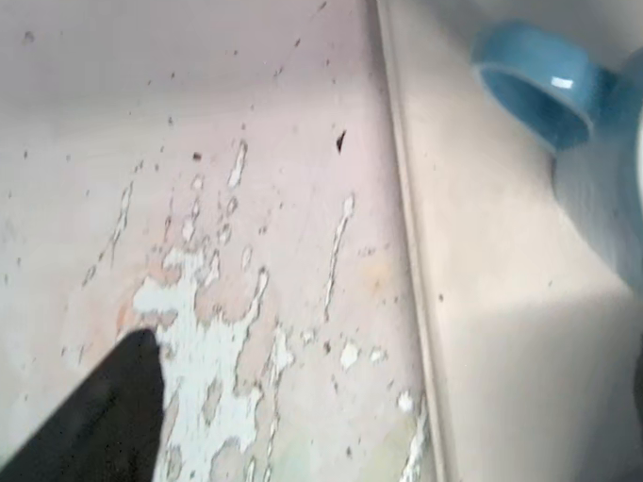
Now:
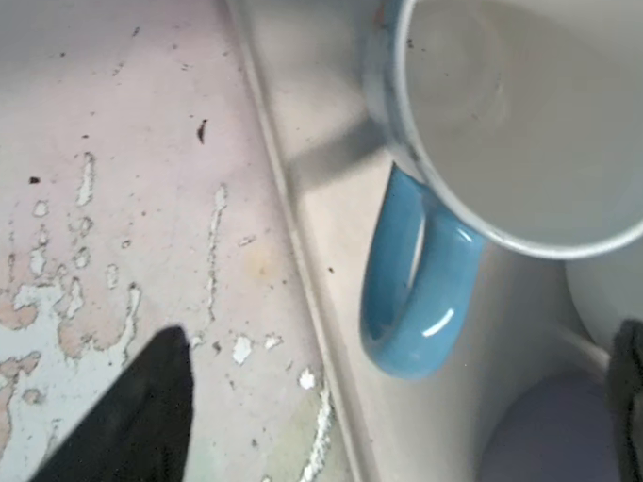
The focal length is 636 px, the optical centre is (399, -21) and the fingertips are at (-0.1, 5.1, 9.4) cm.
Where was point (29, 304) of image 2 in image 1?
[176, 266]
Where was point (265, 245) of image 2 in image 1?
[383, 260]
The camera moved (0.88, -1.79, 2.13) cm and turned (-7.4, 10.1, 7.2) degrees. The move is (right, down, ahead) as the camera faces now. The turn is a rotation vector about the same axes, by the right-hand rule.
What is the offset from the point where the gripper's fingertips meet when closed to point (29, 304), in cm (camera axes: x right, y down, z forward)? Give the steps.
Match in image 1: (176, 266)
Lens distortion: small
With the camera's turn undone = (176, 266) rotated by (7.4, -10.1, -7.2) degrees = (92, 222)
Disparity in y = 222 - 304 = -82 px
Pixels from centre = 222 - (-21) = 243 px
Depth = (focal length * move down - pixels from centre * move ahead) / disparity = (636 * (-1.79) - 243 * 2.13) / (-82) = (-1138.44 - 517.59) / (-82) = -1656.03 / (-82) = 20.2 cm
Right of the camera ~ -11.7 cm
Down from the camera ~ 9.5 cm
Offset = (right, down, depth) - fingertips = (-11.7, 9.5, 20.2) - (-0.1, 5.1, 9.4) = (-11.6, 4.4, 10.8) cm
If I closed now, would that point be between the fingertips? no
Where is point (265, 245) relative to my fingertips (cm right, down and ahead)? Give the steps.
Match in image 1: (383, 260)
Lens distortion: small
With the camera's turn undone = (383, 260) rotated by (7.4, -10.1, -7.2) degrees = (302, 177)
Disparity in y = 177 - 245 = -68 px
Pixels from centre = 177 - (-21) = 198 px
Depth = (focal length * move down - pixels from centre * move ahead) / disparity = (636 * (-1.79) - 198 * 2.13) / (-68) = (-1138.44 - 421.74) / (-68) = -1560.18 / (-68) = 22.9 cm
Right of the camera ~ -4.8 cm
Down from the camera ~ 8.9 cm
Offset = (right, down, depth) - fingertips = (-4.8, 8.9, 22.9) - (-0.1, 5.1, 9.4) = (-4.7, 3.8, 13.5) cm
If I closed now, would that point be between the fingertips? no
